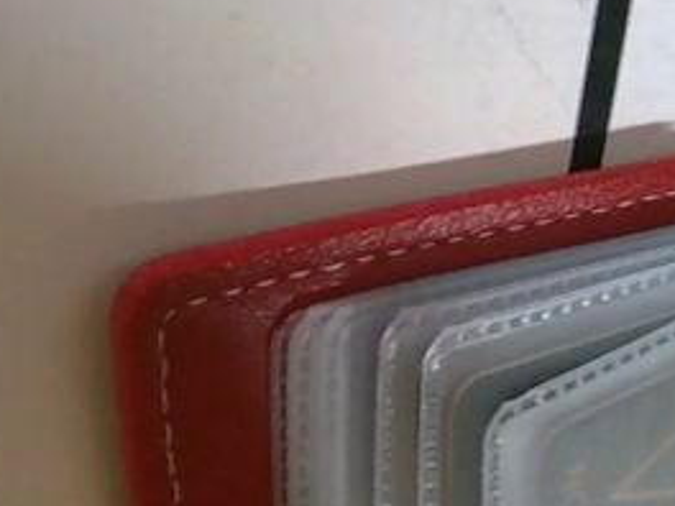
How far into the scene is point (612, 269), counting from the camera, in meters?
From the viewpoint of this photo, point (612, 269) is 0.092 m away.
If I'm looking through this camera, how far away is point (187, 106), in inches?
Point (187, 106) is at a depth of 3.0 in.
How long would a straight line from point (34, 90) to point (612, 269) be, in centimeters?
Point (612, 269) lies at a distance from point (34, 90) of about 5.2 cm.
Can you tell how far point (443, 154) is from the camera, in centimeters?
The range from the camera to point (443, 154) is 8.8 cm.
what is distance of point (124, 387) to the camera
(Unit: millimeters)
Along the camera's viewing axis, point (124, 387) is 79 mm out.
